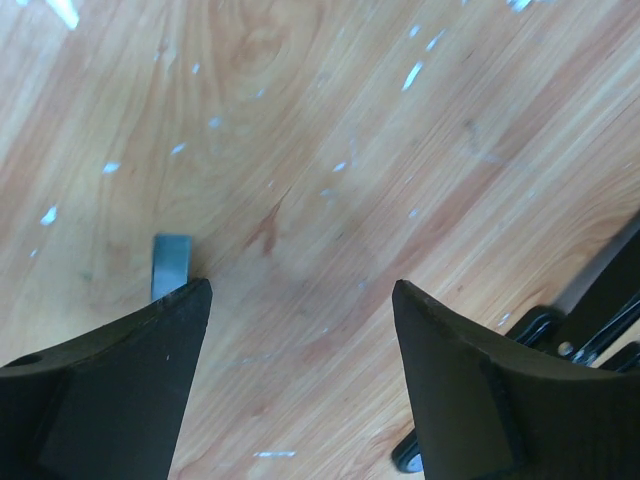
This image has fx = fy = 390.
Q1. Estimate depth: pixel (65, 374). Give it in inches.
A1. 2.5in.

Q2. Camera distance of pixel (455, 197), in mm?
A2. 160mm.

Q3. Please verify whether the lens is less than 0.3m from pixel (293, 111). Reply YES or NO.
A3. YES.

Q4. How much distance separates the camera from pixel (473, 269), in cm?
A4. 18.7cm.

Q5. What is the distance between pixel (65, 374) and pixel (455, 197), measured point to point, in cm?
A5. 14.3cm.

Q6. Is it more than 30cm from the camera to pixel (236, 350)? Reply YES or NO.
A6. NO.

